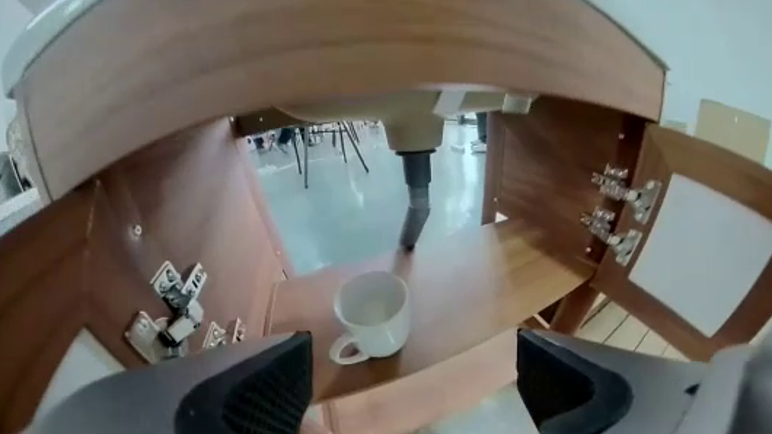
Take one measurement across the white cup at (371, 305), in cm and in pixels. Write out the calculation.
Actual span ≈ 9.3 cm
Edges: (371, 271), (371, 357)
Apparent span = 357 - 271 = 86 px
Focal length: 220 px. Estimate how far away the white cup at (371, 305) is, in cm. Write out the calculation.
Depth = focal length * actual span / apparent span = 220 * 9.3 / 86 = 23.8 cm
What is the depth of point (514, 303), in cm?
28.9
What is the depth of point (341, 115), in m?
0.18
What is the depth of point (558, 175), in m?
0.37
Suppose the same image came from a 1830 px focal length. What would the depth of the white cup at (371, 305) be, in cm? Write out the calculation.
Depth = focal length * actual span / apparent span = 1830 * 9.3 / 86 = 197.9 cm
